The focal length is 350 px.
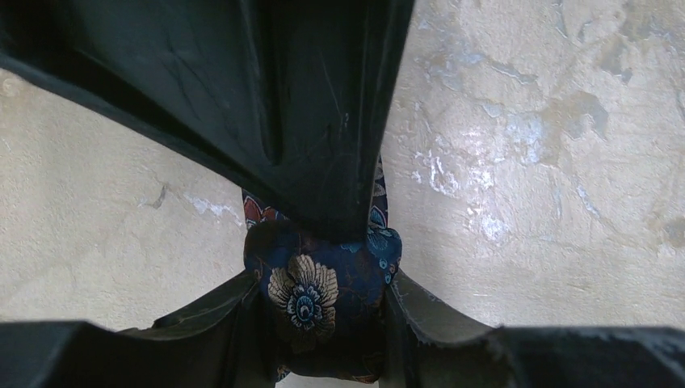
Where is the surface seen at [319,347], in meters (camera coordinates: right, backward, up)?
(-0.008, -0.101, -0.044)

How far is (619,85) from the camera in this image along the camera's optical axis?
6.25 inches

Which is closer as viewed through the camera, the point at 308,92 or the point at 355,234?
the point at 308,92

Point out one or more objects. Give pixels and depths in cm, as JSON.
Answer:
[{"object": "small coil", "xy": [319, 295], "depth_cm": 10.0}]

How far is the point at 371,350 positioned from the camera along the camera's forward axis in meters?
0.100

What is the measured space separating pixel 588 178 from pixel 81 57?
18.4cm

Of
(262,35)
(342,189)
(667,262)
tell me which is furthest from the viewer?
(667,262)

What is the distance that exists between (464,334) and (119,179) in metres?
0.165

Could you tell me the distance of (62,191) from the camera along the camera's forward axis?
0.162 meters

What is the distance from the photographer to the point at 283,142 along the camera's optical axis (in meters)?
0.082

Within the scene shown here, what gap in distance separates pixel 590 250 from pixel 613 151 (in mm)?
46

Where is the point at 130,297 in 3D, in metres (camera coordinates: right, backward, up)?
(-0.099, -0.158, -0.046)

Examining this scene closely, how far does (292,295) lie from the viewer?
0.328 feet

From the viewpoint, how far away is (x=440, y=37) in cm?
16.3

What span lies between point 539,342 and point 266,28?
6.4 centimetres

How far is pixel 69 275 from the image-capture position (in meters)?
0.159

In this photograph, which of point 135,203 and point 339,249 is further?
point 135,203

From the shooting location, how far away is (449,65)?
0.162 m
